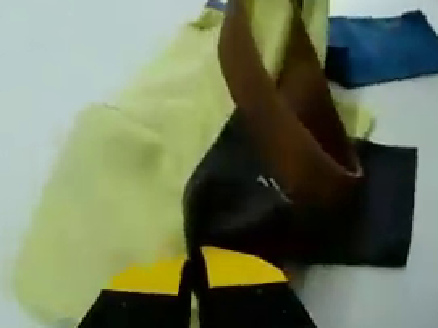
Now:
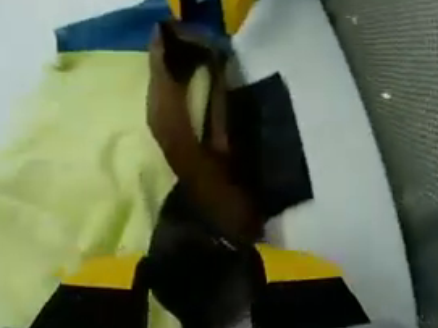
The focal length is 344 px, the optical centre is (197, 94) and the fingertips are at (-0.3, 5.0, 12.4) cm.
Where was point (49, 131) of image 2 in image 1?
[183, 84]
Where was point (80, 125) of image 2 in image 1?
[210, 87]
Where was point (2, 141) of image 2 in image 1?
[124, 79]
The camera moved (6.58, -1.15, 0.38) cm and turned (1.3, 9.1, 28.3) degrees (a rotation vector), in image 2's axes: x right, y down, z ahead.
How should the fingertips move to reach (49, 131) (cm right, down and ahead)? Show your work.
In image 1: (183, 84)
Lens distortion: too large to triangulate
Depth by eye ≈ 25.0 cm
Right of the camera ≈ -11.5 cm
Down from the camera ≈ 2.9 cm
Offset = (right, down, depth) − fingertips = (-11.5, 2.9, 25.0) − (-0.3, 5.0, 12.4) = (-11.2, -2.1, 12.6) cm
Between the fingers? no
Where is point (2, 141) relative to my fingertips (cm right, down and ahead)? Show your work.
In image 1: (124, 79)
Lens distortion: too large to triangulate
Depth by eye ≈ 30.4 cm
Right of the camera ≈ -19.6 cm
Down from the camera ≈ 4.7 cm
Offset = (right, down, depth) − fingertips = (-19.6, 4.7, 30.4) − (-0.3, 5.0, 12.4) = (-19.3, -0.3, 18.0) cm
Between the fingers? no
